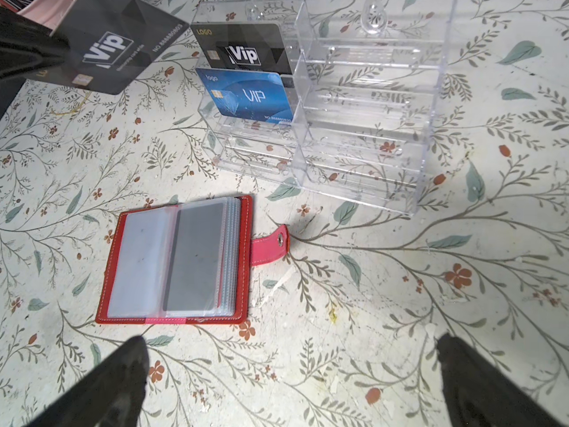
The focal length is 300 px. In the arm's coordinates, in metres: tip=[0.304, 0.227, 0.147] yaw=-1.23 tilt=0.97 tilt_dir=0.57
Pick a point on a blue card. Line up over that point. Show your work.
Blue card: at (249, 97)
Where the gripper would land: (359, 351)
Offset right in the picture ≈ -0.073 m
Offset up in the picture ≈ 0.184 m
Picture right, in the arm's axes = (cos(yaw), sin(yaw)) = (cos(-1.23), sin(-1.23)) = (0.334, -0.942)
Picture up, in the arm's axes = (-sin(yaw), cos(yaw)) = (0.942, 0.334)
Move = offset right × picture right + offset up × picture up = -0.073 × (0.334, -0.942) + 0.184 × (0.942, 0.334) = (0.149, 0.130) m
New position = tip + move = (0.304, 0.227) + (0.149, 0.130) = (0.453, 0.357) m
Length of the move = √(0.149² + 0.130²) = 0.198 m
Already lined up (within 0.02 m)? 0.198 ≥ 0.02, so no
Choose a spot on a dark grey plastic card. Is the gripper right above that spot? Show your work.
Dark grey plastic card: at (112, 39)
Where the gripper would land: (359, 351)
Offset right in the picture ≈ -0.090 m
Offset up in the picture ≈ 0.132 m
Picture right, in the arm's axes = (cos(yaw), sin(yaw)) = (cos(-1.23), sin(-1.23)) = (0.334, -0.942)
Picture up, in the arm's axes = (-sin(yaw), cos(yaw)) = (0.942, 0.334)
Move = offset right × picture right + offset up × picture up = -0.090 × (0.334, -0.942) + 0.132 × (0.942, 0.334) = (0.094, 0.129) m
New position = tip + move = (0.304, 0.227) + (0.094, 0.129) = (0.398, 0.356) m
Length of the move = √(0.094² + 0.129²) = 0.160 m
Lined up (within 0.02 m)? 0.160 ≥ 0.02, so no
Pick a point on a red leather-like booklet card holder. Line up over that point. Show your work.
Red leather-like booklet card holder: at (144, 265)
Where the gripper would land: (359, 351)
Offset right in the picture ≈ -0.193 m
Offset up in the picture ≈ 0.065 m
Picture right, in the arm's axes = (cos(yaw), sin(yaw)) = (cos(-1.23), sin(-1.23)) = (0.334, -0.942)
Picture up, in the arm's axes = (-sin(yaw), cos(yaw)) = (0.942, 0.334)
Move = offset right × picture right + offset up × picture up = -0.193 × (0.334, -0.942) + 0.065 × (0.942, 0.334) = (-0.003, 0.204) m
New position = tip + move = (0.304, 0.227) + (-0.003, 0.204) = (0.301, 0.431) m
Length of the move = √((-0.003)² + 0.204²) = 0.204 m
Already lined up (within 0.02 m)? 0.204 ≥ 0.02, so no
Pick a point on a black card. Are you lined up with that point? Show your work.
Black card: at (240, 49)
Where the gripper would land: (359, 351)
Offset right in the picture ≈ -0.064 m
Offset up in the picture ≈ 0.199 m
Picture right, in the arm's axes = (cos(yaw), sin(yaw)) = (cos(-1.23), sin(-1.23)) = (0.334, -0.942)
Picture up, in the arm's axes = (-sin(yaw), cos(yaw)) = (0.942, 0.334)
Move = offset right × picture right + offset up × picture up = -0.064 × (0.334, -0.942) + 0.199 × (0.942, 0.334) = (0.166, 0.127) m
New position = tip + move = (0.304, 0.227) + (0.166, 0.127) = (0.470, 0.354) m
Length of the move = √(0.166² + 0.127²) = 0.209 m
Lined up (within 0.02 m)? 0.209 ≥ 0.02, so no
